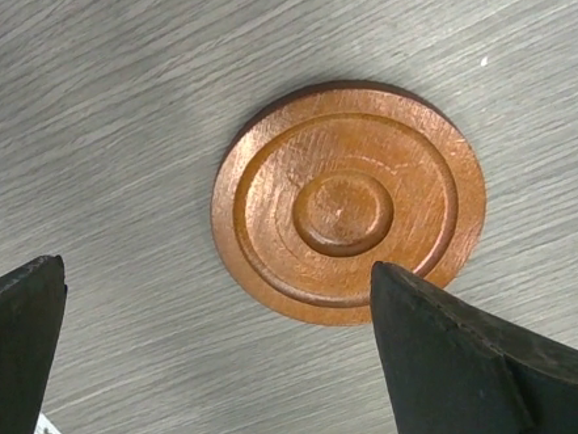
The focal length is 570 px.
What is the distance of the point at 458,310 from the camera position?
10.9 centimetres

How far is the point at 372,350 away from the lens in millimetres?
284

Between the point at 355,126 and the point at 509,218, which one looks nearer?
the point at 355,126

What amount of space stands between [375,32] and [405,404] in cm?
13.5

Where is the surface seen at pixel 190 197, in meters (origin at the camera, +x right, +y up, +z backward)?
(-0.042, 0.008, -0.239)

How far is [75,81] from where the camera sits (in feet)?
0.698

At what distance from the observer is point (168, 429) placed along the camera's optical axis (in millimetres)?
310

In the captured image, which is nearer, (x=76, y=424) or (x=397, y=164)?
(x=397, y=164)

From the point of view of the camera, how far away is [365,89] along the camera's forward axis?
0.684 feet

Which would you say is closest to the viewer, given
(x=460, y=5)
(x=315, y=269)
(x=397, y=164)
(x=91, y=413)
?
(x=460, y=5)

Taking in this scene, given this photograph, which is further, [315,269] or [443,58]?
[315,269]

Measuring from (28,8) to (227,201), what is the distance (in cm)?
10.6

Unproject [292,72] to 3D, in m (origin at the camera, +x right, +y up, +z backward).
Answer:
(0.001, 0.055, -0.214)

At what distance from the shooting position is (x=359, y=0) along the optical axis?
0.202 m

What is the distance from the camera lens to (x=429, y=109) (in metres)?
0.213

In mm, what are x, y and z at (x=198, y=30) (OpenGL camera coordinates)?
(-34, 69, -205)

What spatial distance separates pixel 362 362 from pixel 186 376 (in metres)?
0.089

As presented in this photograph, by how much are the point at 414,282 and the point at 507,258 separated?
0.149 meters

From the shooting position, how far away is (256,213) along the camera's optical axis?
9.21 inches

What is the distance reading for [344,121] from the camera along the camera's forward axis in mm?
214

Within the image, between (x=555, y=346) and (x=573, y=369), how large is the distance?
1.3cm

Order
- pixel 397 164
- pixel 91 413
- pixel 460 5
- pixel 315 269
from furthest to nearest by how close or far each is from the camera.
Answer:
pixel 91 413
pixel 315 269
pixel 397 164
pixel 460 5
